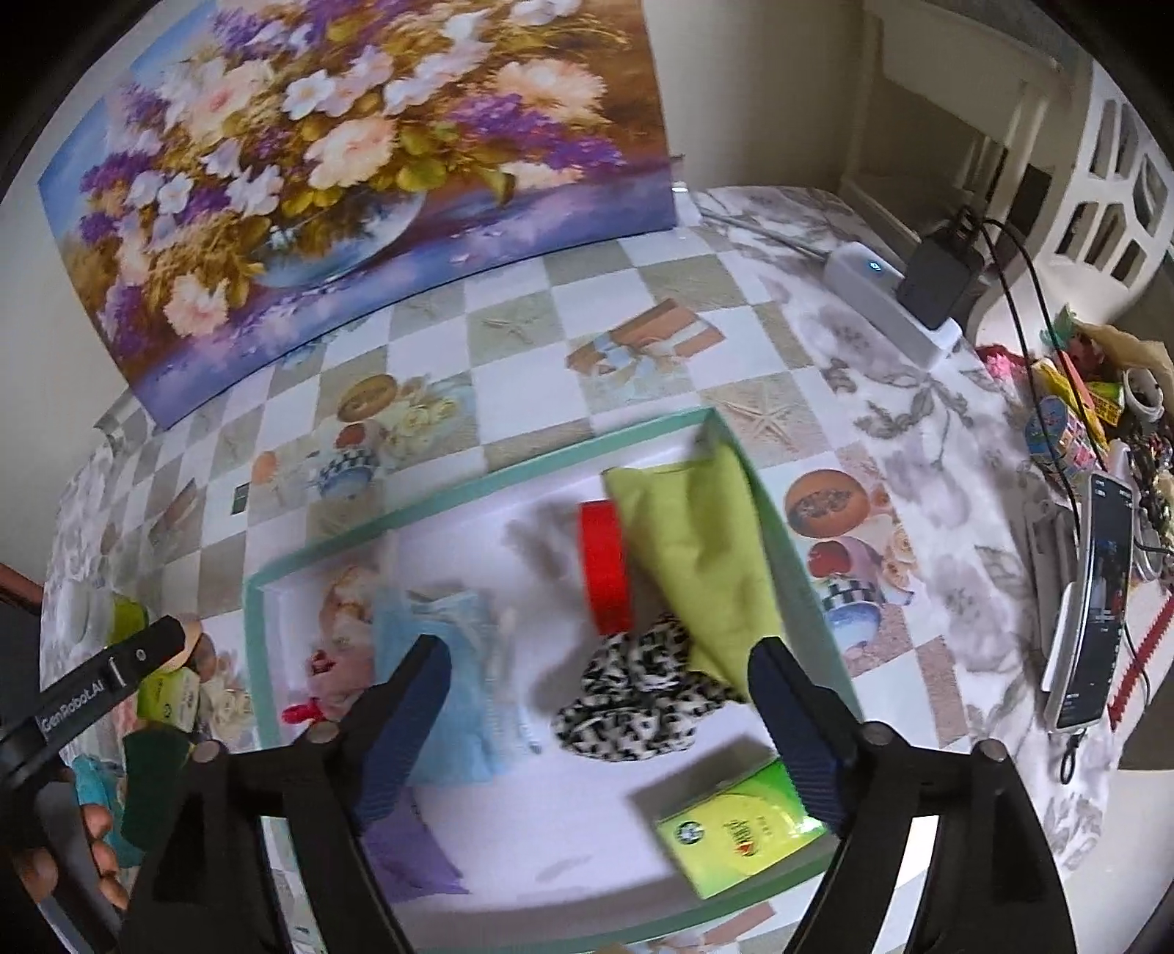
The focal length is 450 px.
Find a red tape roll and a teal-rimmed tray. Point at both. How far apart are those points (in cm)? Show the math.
Red tape roll: at (606, 580), depth ≈ 16.9 cm
Teal-rimmed tray: at (470, 485), depth ≈ 21.9 cm
Gap in the image plane ≈ 7.7 cm
Depth gap = 21.9 - 16.9 = 5.0 cm
Total distance = √(gap in the image plane² + depth gap²) = √(7.7² + 5.0²) = 9.2 cm
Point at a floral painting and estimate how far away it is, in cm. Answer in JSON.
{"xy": [353, 169], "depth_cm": 22.9}
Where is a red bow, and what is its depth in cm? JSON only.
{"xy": [309, 709], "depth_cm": 19.0}
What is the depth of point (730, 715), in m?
0.19
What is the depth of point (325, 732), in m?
0.07
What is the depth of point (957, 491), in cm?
21.5
